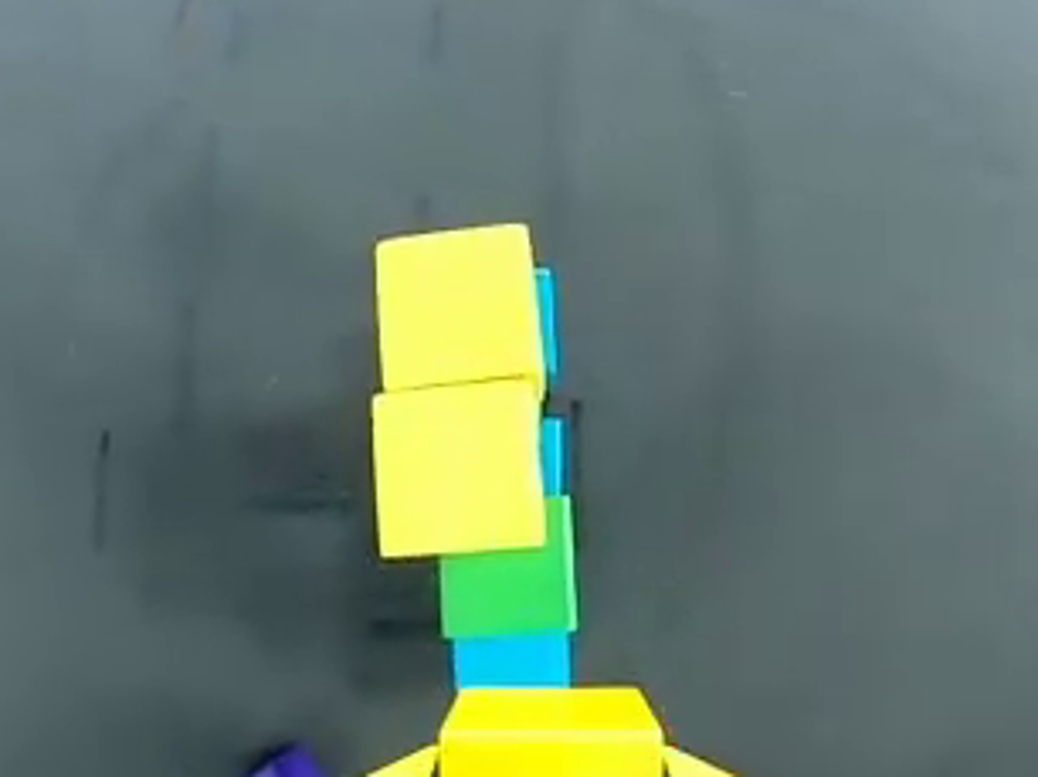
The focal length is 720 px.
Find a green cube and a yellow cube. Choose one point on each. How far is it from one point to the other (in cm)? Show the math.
Green cube: pixel (496, 592), depth ≈ 15.6 cm
Yellow cube: pixel (459, 486), depth ≈ 13.0 cm
Offset in the image plane ≈ 2.4 cm
Depth offset = 15.6 - 13.0 = 2.6 cm
Straight-line distance = sqrt(offset in the image plane^2 + depth offset^2) = sqrt(2.4^2 + 2.6^2) = 3.5 cm
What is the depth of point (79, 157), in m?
0.227
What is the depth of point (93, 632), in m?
0.214
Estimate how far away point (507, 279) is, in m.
0.133
